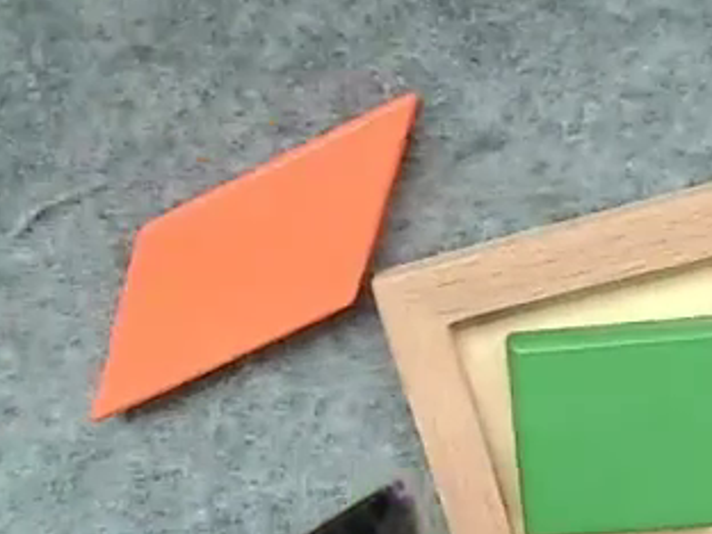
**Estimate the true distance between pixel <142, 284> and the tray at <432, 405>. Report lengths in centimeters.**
5 centimeters

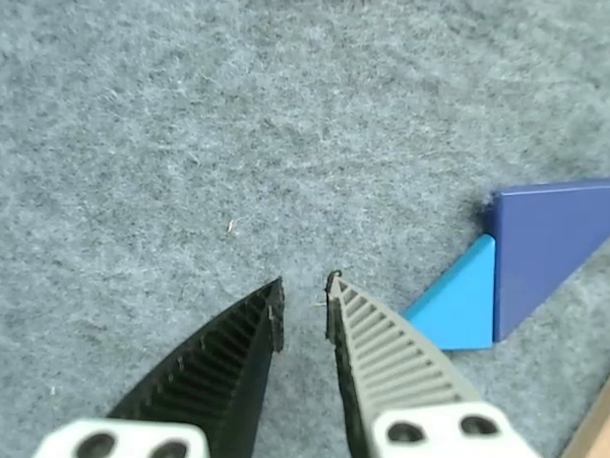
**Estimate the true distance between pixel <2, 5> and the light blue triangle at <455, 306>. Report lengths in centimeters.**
16 centimeters

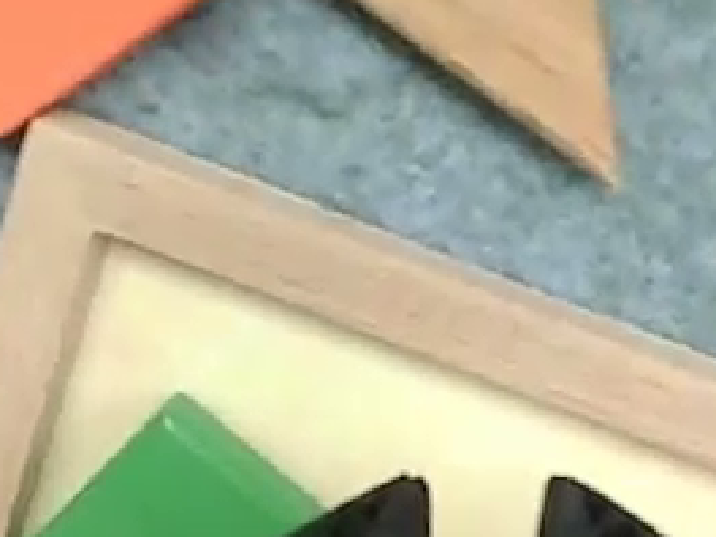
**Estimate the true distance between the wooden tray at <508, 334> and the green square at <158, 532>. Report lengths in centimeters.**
5 centimeters

